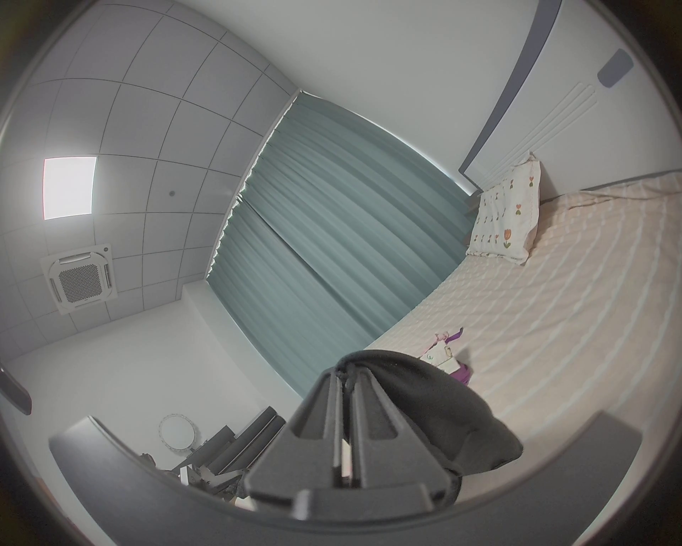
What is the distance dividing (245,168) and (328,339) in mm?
2440

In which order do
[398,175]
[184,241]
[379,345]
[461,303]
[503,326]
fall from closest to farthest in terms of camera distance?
[503,326], [461,303], [379,345], [398,175], [184,241]

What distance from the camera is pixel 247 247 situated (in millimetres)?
2369

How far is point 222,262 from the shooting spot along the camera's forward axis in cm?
266.8

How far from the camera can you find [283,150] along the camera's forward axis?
189.9 cm

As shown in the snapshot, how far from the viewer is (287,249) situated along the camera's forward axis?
2.10 meters

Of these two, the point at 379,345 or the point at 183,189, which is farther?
the point at 183,189

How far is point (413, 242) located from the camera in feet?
5.24

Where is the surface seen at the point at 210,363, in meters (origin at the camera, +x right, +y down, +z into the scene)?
(-1.997, 1.389, 2.298)

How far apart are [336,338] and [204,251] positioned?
244.3 centimetres

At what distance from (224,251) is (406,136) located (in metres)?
2.83

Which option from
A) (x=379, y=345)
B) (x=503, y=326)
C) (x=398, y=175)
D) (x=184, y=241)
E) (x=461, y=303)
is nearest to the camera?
(x=503, y=326)

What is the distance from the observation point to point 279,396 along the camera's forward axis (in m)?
2.32

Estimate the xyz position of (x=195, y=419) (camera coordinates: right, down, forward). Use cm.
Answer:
(-190.2, 191.8, 161.2)

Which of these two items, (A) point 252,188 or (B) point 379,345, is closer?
(B) point 379,345

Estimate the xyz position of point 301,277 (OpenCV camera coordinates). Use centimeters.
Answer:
(-44.7, 4.6, 210.0)

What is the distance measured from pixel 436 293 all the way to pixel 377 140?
4.896 feet

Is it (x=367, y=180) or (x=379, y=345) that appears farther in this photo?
(x=367, y=180)

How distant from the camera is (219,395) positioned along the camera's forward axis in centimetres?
205.2

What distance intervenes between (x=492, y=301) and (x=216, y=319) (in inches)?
131.32

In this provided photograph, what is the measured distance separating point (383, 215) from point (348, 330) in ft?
4.10

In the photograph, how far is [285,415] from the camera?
2160 millimetres

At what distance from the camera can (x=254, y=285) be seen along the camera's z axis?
2.44 metres
